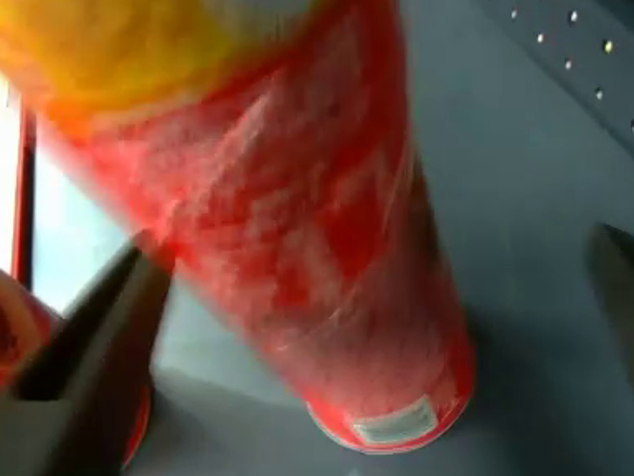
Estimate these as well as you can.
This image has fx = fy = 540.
From this vantage point, how far off is the surface at (382, 466)? Report lengths in cm. Return JSON.
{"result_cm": 18.7}
depth check: the surface at (147, 205) vs the surface at (35, 176), which is farther
Return JSON.
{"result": "surface at (35, 176)"}
Does the surface at (218, 468) appear closer to the camera than the surface at (260, 318) in this picture? Return JSON.
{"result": false}
